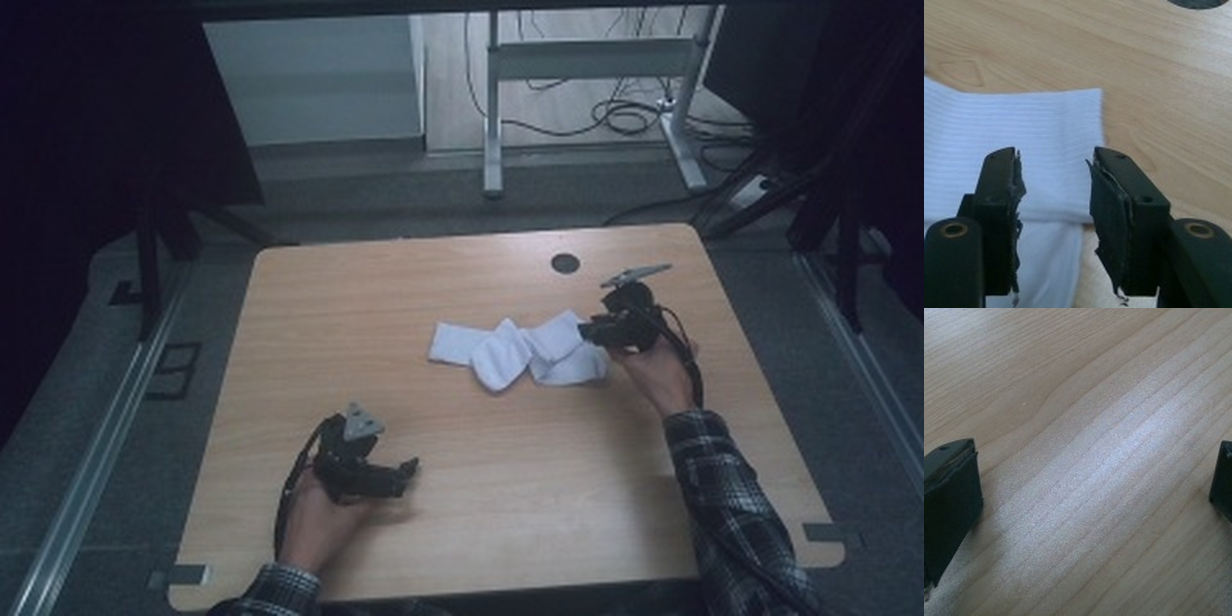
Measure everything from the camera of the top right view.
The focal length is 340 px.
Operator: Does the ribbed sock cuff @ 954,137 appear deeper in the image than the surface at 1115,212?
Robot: Yes
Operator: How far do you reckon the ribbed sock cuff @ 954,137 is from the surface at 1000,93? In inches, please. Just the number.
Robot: 1.4
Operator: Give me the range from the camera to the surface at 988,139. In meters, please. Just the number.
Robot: 0.164
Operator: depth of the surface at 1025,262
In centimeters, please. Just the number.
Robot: 14.2
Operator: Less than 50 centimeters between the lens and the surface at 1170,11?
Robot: Yes
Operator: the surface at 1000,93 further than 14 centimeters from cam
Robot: Yes
